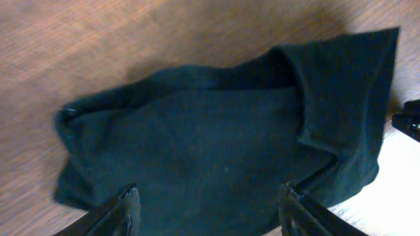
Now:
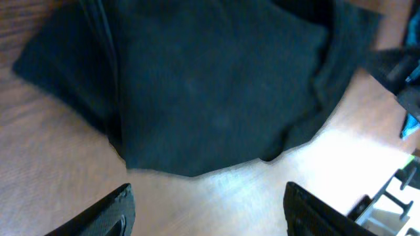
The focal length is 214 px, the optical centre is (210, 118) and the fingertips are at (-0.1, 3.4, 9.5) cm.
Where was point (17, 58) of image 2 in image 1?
[52, 190]
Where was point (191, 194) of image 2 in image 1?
out of view
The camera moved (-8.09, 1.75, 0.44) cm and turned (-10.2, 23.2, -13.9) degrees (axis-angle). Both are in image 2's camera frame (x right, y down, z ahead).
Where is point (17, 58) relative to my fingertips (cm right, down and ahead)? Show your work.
Same point in image 1: (52, 190)
Lens distortion: small
Without the rotation = (52, 190) rotated by (10.2, -23.2, 13.9) degrees = (-161, 104)
Disparity in x = -161 - 17 = -178 px
Pixels from centre = -161 - 210 = -371 px
Depth = (focal length × move right - pixels from centre × move ahead) / disparity = (214 × (-8.09) - (-371) × 0.44) / (-178) = (-1731.26 - (-163.24)) / (-178) = -1568.02 / (-178) = 8.8 cm
Right of the camera = (x - centre x) × depth / focal length = (17 - 210) × 8.8 / 214 = -7.9 cm
Down from the camera = (y - centre y) × depth / focal length = (58 - 118) × 8.8 / 214 = -2.5 cm
Offset = (right, down, depth) - fingertips = (-7.9, -2.5, 8.8) - (-0.1, 3.4, 9.5) = (-7.8, -5.9, -0.7) cm
Between the fingers? no
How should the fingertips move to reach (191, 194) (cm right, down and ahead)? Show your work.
Same point in image 1: out of view, so can't triangulate
Depth ≈ 18.8 cm
Right of the camera = (x - centre x) × depth / focal length = (191 - 210) × 18.8 / 214 = -1.7 cm
Down from the camera = (y - centre y) × depth / focal length = (194 - 118) × 18.8 / 214 = 6.7 cm
Offset = (right, down, depth) - fingertips = (-1.7, 6.7, 18.8) - (-0.1, 3.4, 9.5) = (-1.6, 3.3, 9.3) cm
Between the fingers? no
